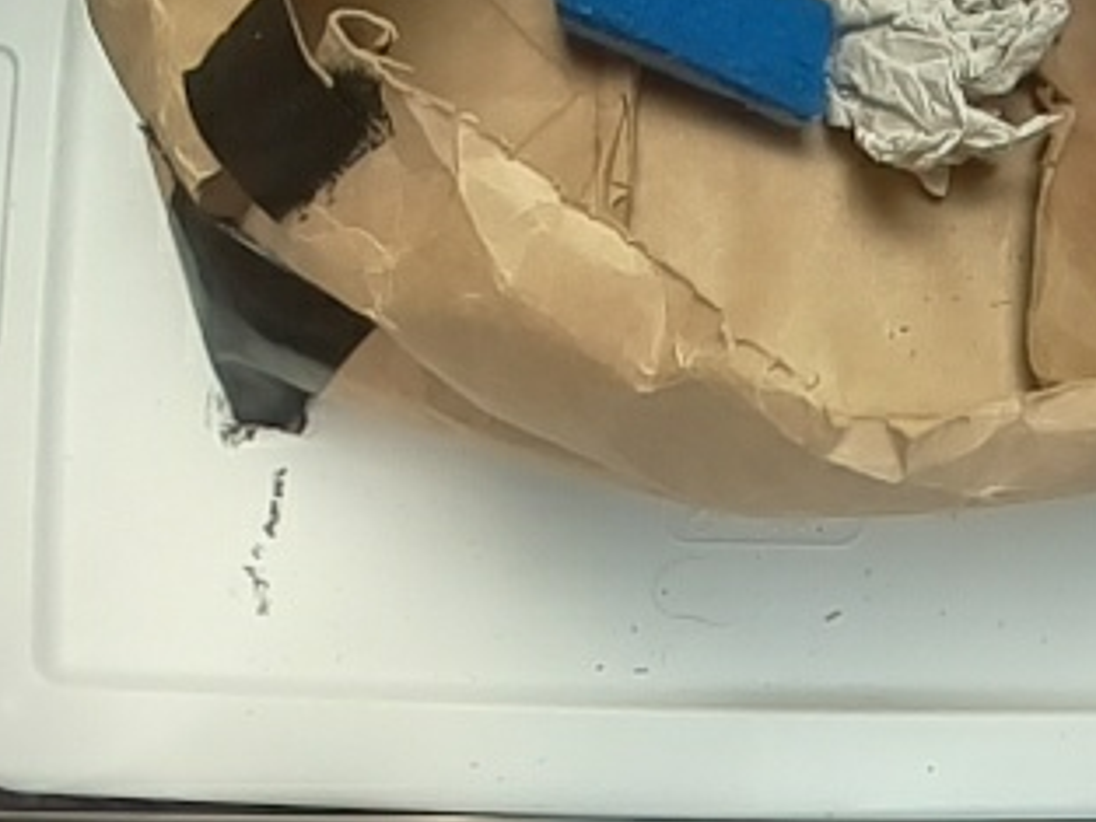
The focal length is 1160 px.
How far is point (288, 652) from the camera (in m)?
0.284
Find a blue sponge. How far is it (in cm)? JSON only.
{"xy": [695, 12], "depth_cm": 26.5}
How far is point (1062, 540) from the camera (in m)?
0.281
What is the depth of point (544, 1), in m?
0.289
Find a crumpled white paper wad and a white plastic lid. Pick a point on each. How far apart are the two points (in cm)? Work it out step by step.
Crumpled white paper wad: pixel (954, 33), depth ≈ 25.5 cm
White plastic lid: pixel (765, 634), depth ≈ 28.1 cm
Offset across the image ≈ 14.2 cm
Depth offset = 28.1 − 25.5 = 2.6 cm
Distance = √(offset across the image² + depth offset²) = √(14.2² + 2.6²) = 14.4 cm
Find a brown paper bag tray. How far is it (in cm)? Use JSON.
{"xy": [593, 292], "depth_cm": 16.3}
